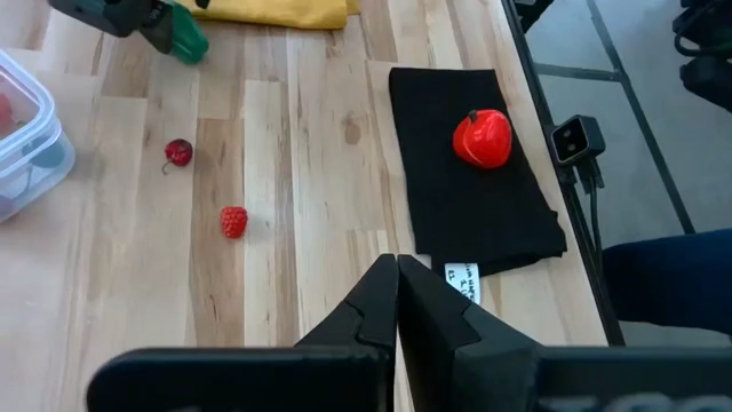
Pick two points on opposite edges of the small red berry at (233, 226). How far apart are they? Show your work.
Actual size ~ 2.6 cm
Edge pixels: (233, 207), (233, 238)
Apparent size = 238 - 207 = 31 px
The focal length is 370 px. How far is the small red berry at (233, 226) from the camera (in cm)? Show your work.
Depth = focal length * actual size / apparent size = 370 * 2.6 / 31 = 31.0 cm
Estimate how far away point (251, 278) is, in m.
0.31
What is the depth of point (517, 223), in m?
0.38
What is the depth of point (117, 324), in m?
0.28
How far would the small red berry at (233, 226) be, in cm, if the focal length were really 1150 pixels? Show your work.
Depth = focal length * actual size / apparent size = 1150 * 2.6 / 31 = 96.5 cm
